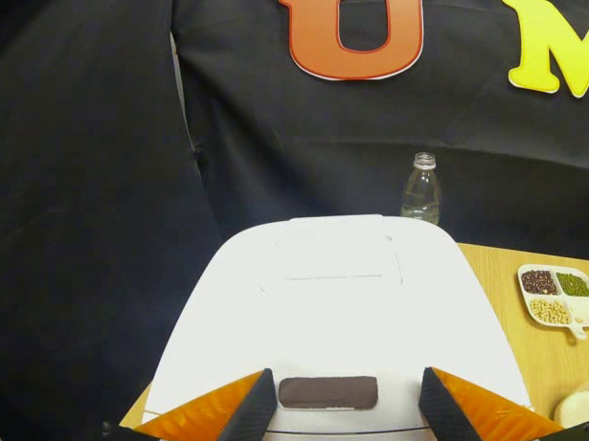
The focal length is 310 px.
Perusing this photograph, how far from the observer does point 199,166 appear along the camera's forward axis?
0.725 metres

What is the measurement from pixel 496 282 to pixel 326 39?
58.3 cm

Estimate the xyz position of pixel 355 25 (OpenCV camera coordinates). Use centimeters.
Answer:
(8.8, -43.0, 46.7)

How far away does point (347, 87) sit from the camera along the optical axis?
1.746 ft

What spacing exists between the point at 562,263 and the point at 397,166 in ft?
1.277

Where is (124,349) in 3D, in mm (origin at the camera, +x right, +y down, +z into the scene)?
(-456, 345, 634)

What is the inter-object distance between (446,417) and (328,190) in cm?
58.0

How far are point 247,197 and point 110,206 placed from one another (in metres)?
0.324

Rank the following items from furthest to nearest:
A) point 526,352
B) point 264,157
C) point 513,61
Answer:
point 264,157, point 513,61, point 526,352

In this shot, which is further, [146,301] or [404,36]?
[146,301]

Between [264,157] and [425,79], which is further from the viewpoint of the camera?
[264,157]

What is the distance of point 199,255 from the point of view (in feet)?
2.546

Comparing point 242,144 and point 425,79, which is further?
point 242,144

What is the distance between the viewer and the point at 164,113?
0.624m

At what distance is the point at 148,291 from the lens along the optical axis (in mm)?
680

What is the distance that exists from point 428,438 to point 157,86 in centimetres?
77.8

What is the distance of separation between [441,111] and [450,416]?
561 mm

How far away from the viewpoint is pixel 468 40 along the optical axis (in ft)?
1.331

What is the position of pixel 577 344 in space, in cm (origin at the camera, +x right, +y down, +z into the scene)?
(35.8, 17.6, 23.5)

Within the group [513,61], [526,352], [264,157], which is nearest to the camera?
[526,352]

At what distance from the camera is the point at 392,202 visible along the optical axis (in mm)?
613

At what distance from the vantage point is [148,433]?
0.260 ft

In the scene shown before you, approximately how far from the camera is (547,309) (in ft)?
1.011
